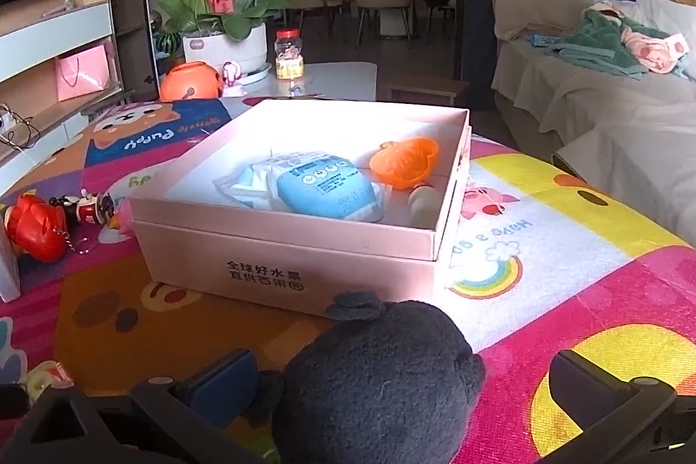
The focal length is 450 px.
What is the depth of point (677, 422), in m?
0.072
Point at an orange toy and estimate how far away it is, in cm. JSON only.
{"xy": [402, 161], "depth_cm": 37.7}
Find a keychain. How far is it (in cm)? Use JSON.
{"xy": [87, 207], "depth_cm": 32.8}
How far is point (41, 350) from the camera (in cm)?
22.1
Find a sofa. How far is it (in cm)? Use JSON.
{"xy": [667, 152], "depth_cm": 71.1}
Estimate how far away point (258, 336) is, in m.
0.248
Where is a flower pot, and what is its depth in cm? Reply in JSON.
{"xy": [225, 47], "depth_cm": 107.5}
